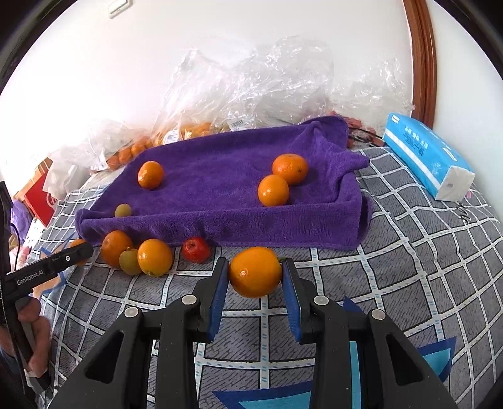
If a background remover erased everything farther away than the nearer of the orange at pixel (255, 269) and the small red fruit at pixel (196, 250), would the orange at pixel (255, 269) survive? yes
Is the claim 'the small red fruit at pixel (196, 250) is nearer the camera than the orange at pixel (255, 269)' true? no
